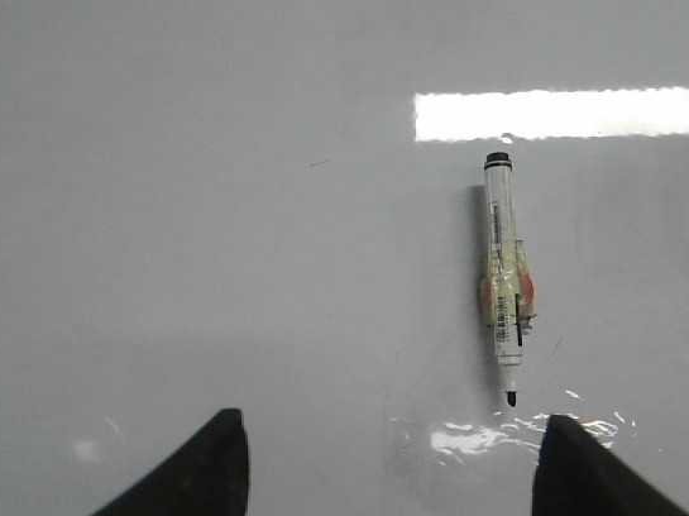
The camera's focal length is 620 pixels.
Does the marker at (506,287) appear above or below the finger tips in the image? above
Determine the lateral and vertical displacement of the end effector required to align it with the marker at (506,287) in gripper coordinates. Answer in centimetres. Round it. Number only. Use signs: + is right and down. (6, 5)
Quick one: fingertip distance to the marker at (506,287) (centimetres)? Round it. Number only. 22
